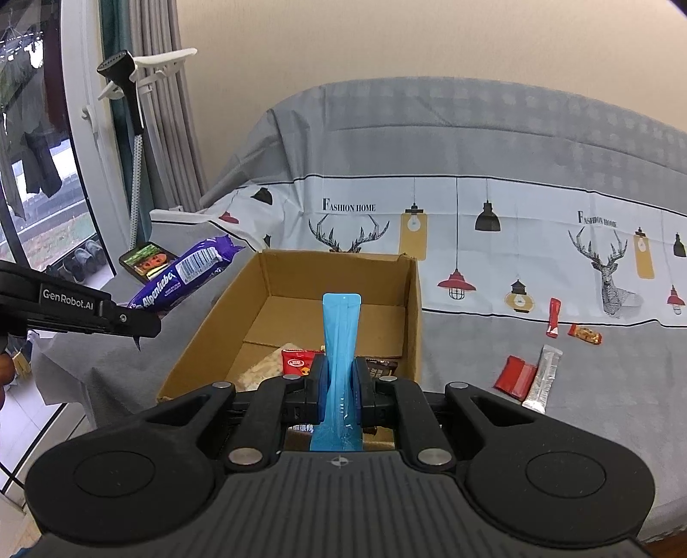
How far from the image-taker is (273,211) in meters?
0.735

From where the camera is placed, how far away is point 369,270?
21.75 inches

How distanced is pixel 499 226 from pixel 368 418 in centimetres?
65.9

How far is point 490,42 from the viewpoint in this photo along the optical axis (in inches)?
24.21

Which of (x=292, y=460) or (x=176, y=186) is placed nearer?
(x=292, y=460)

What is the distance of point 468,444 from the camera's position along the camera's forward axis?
6.8cm

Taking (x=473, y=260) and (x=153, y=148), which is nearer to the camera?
(x=473, y=260)

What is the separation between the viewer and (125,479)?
0.138ft

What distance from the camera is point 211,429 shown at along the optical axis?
0.229ft

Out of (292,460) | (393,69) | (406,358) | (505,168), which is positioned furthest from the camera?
(393,69)

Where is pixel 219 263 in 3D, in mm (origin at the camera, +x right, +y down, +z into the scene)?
(-84, -17, 212)

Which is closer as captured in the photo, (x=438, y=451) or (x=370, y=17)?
(x=438, y=451)

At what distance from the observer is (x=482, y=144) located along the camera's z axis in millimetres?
636

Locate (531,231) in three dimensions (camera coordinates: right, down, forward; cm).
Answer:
(41.6, -12.5, 60.7)

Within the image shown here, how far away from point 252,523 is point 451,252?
0.684 m

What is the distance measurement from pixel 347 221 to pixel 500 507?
0.729 metres

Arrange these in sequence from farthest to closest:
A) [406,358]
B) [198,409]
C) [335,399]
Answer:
[406,358] > [335,399] > [198,409]

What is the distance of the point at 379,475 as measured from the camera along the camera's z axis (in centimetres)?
5.2

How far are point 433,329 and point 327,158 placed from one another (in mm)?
472

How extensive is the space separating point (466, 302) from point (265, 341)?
1.268 ft

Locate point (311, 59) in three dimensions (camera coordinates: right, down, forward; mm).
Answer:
(-88, -686, 789)

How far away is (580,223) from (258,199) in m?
0.767

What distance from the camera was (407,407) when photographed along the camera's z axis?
79mm
